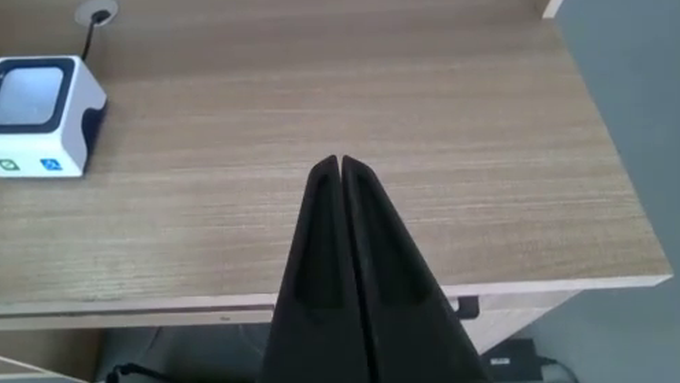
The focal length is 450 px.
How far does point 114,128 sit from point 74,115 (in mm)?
42

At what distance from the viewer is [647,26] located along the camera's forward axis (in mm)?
1683

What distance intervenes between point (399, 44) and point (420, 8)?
0.230 ft

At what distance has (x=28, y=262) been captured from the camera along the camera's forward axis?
377 mm

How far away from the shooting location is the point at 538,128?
0.488 m

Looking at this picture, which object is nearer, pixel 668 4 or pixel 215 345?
pixel 215 345

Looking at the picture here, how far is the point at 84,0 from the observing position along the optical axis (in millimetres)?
556

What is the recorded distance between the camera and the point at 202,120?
46.6cm

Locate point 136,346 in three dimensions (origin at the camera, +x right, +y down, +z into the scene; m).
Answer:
(-0.473, 0.360, 0.998)

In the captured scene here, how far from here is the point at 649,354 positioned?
43.62 inches

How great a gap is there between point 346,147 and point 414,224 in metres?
0.104

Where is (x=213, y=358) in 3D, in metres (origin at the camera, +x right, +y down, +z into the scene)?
(-0.289, 0.381, 0.994)

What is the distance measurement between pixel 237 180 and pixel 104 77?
8.51 inches

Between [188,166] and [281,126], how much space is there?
0.341 feet

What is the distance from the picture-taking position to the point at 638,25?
1.685 metres

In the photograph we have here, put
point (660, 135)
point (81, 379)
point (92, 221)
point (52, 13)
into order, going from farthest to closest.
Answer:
point (660, 135) > point (81, 379) > point (52, 13) > point (92, 221)

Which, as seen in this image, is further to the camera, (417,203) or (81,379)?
(81,379)

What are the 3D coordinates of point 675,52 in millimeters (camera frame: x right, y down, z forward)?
(1130, -469, 1619)

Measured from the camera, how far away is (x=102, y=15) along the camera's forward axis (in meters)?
0.544

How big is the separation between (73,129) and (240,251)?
0.686 ft

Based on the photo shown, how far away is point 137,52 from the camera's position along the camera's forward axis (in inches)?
20.20

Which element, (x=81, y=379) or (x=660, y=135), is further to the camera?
(x=660, y=135)

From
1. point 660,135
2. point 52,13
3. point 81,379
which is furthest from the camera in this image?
point 660,135
